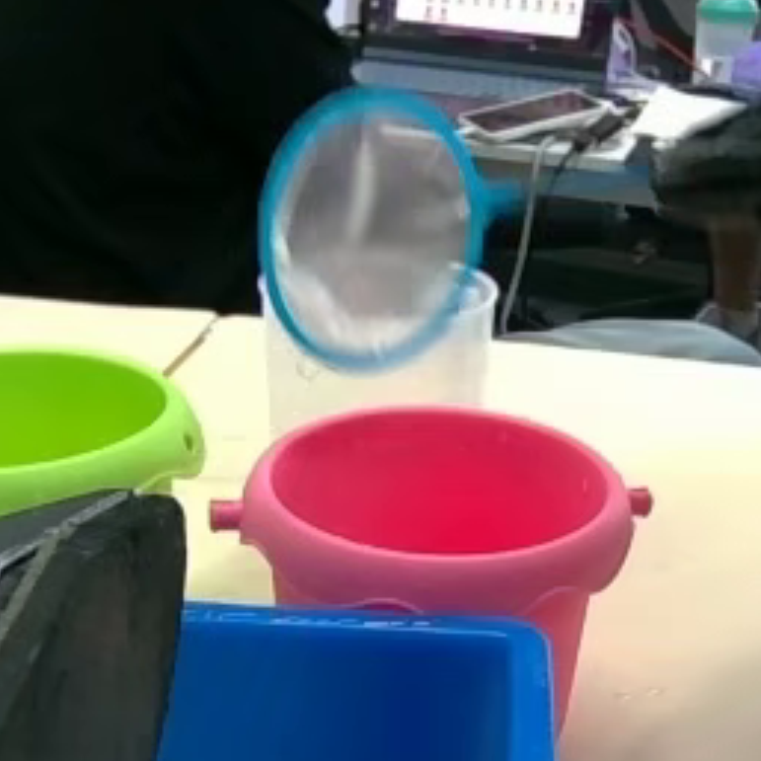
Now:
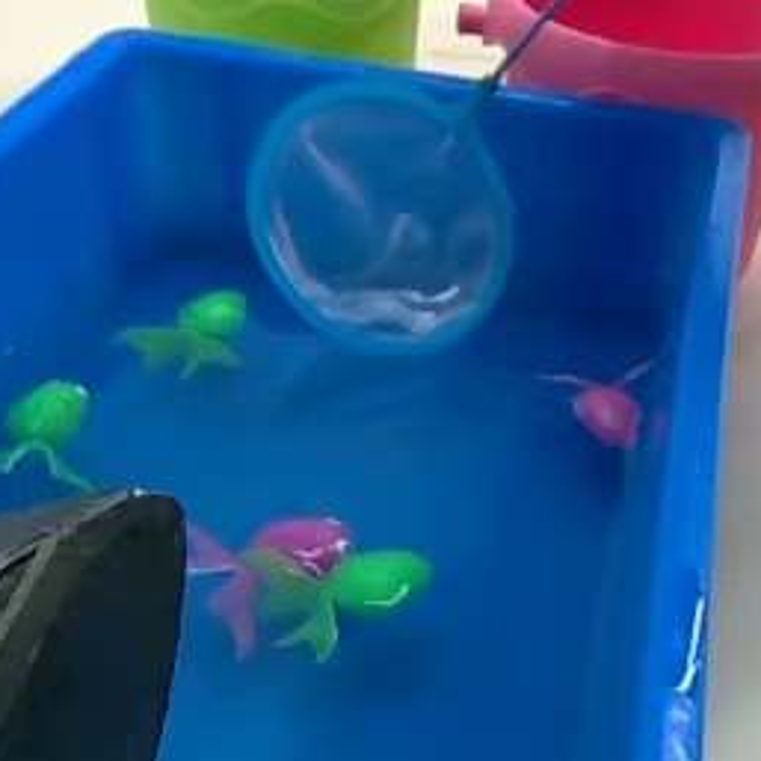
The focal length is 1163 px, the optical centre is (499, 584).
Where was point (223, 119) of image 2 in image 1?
out of view
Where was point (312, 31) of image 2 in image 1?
hidden
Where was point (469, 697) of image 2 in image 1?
out of view
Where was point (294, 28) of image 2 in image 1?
hidden
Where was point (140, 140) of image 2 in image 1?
out of view
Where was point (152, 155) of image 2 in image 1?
out of view
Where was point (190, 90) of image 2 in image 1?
out of view
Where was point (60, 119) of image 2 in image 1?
out of view
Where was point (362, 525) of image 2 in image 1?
out of view
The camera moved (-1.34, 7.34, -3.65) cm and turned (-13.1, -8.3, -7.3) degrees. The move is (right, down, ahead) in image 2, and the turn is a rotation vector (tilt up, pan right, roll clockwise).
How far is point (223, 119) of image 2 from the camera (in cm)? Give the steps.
In image 1: out of view, so can't triangulate
Estimated depth: about 32.9 cm
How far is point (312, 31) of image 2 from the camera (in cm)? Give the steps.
In image 1: hidden, so can't triangulate
Estimated depth: about 35.6 cm
